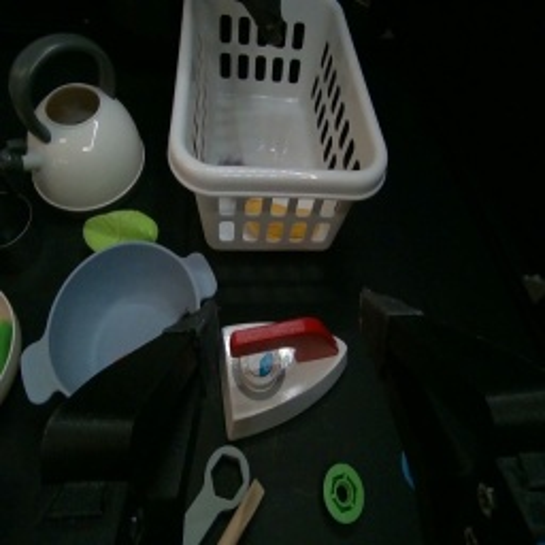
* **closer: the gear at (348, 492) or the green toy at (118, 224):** The gear
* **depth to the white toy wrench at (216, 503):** 0.250 m
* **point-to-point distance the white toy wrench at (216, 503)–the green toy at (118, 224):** 0.219 m
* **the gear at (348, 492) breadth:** 0.033 m
